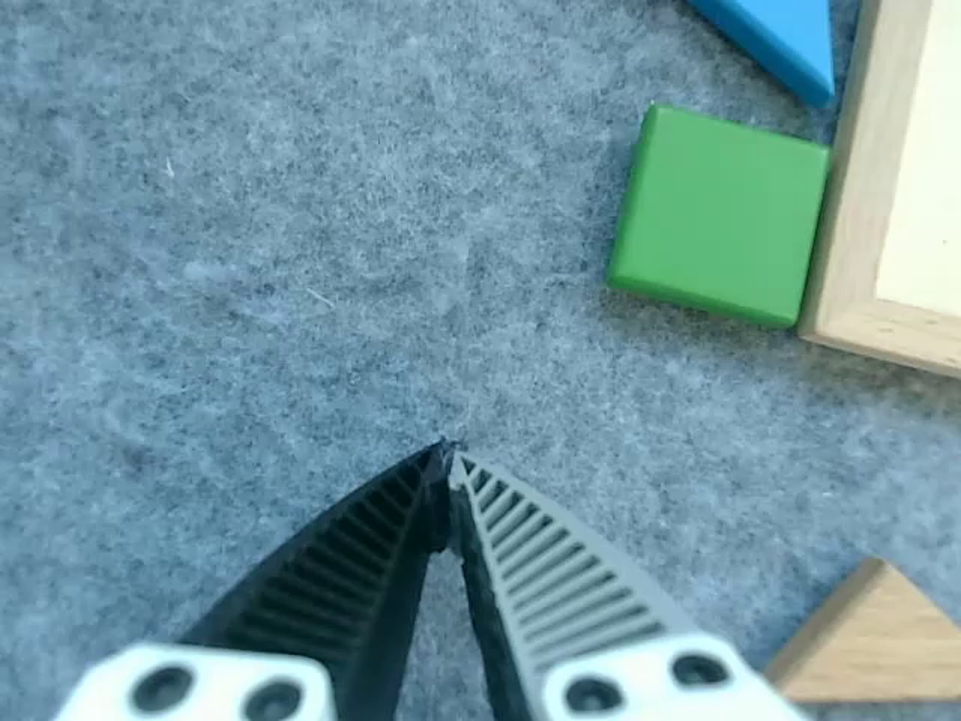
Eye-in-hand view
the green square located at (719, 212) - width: 3.6 centimeters
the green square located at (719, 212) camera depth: 12.6 centimeters
